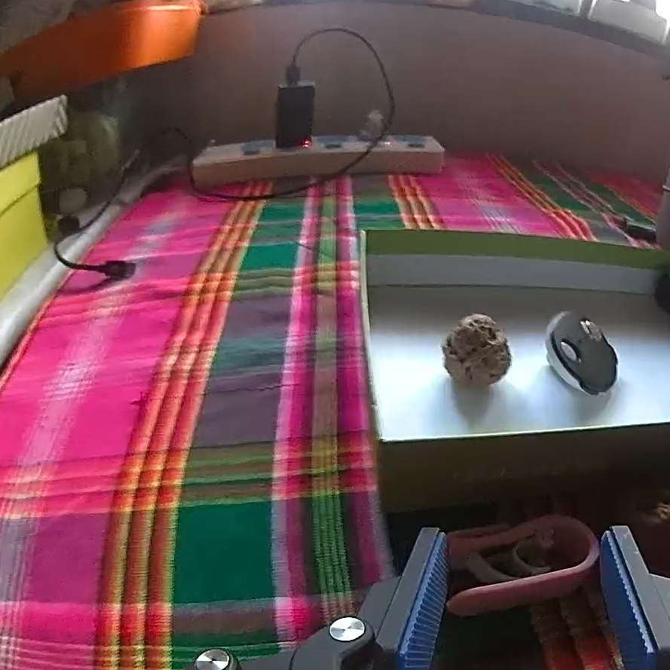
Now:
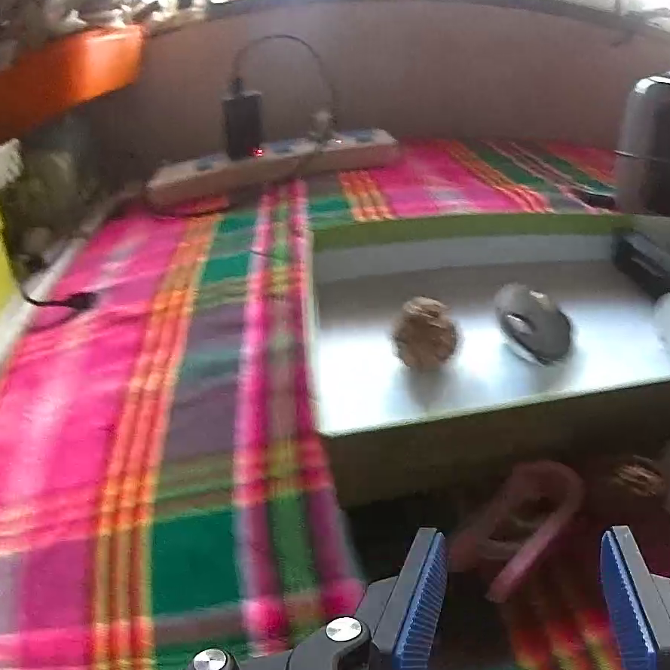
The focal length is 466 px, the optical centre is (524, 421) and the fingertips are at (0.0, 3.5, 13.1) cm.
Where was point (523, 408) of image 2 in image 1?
[568, 433]
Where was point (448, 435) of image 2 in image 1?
[495, 453]
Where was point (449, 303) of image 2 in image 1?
[500, 321]
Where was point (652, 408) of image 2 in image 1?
out of view
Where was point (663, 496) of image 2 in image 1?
out of view
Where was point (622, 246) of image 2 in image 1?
[665, 283]
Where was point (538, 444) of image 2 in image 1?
[580, 470]
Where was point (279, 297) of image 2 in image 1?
[324, 293]
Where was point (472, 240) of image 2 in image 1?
[522, 260]
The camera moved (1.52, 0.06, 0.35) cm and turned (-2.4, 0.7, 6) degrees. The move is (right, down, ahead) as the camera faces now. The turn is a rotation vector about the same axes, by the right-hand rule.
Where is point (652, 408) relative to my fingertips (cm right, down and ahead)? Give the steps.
Match in image 1: out of view, so can't triangulate
Depth by eye ≈ 16.7 cm
Right of the camera = (x − centre x) × depth ÷ focal length = (652 − 524) × 16.7 ÷ 466 = 4.6 cm
Down from the camera = (y − centre y) × depth ÷ focal length = (408 − 421) × 16.7 ÷ 466 = -0.5 cm
Offset = (right, down, depth) − fingertips = (4.6, -0.5, 16.7) − (0.0, 3.5, 13.1) = (4.6, -4.0, 3.6) cm
Between the fingers? no
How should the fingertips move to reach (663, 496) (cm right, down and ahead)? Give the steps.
Match in image 1: out of view, so can't triangulate
Depth by eye ≈ 15.8 cm
Right of the camera ≈ 4.9 cm
Down from the camera ≈ 2.6 cm
Offset = (right, down, depth) − fingertips = (4.9, 2.6, 15.8) − (0.0, 3.5, 13.1) = (4.9, -0.9, 2.7) cm
Between the fingers? no
